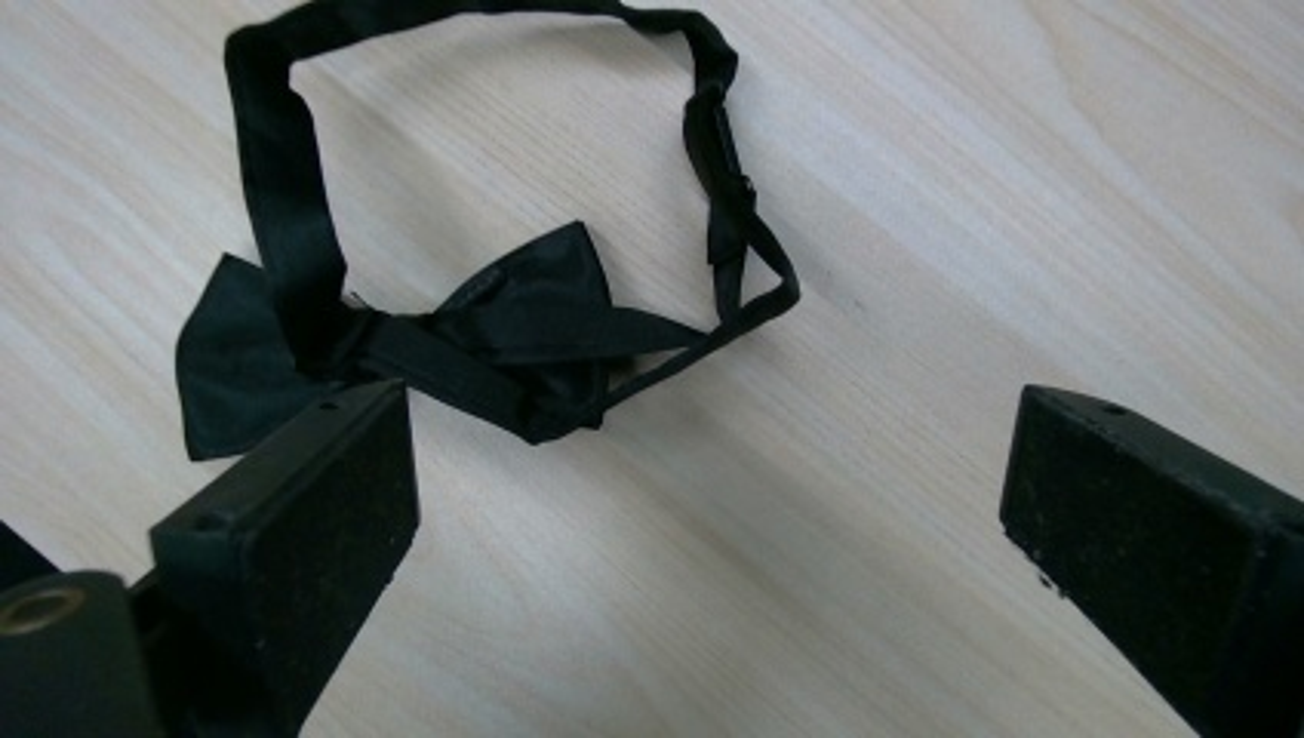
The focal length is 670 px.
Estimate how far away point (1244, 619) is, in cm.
6.0
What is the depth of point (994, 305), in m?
0.162
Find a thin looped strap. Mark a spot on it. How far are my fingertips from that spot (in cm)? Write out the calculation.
Where the fingertips would meet: at (703, 407), depth ≈ 11.2 cm
Thin looped strap: at (515, 352), depth ≈ 14.6 cm
Ahead = object depth - fingertip depth = 14.6 - 11.2 = 3.4 cm
Right of the fingertips ≈ -3.8 cm
Down from the fingertips ≈ -1.0 cm
Total distance = sqrt(ahead^2 + right^2 + down^2) = sqrt(3.4^2 + (-3.8)^2 + (-1.0)^2) = 5.2 cm
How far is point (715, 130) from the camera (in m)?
0.159
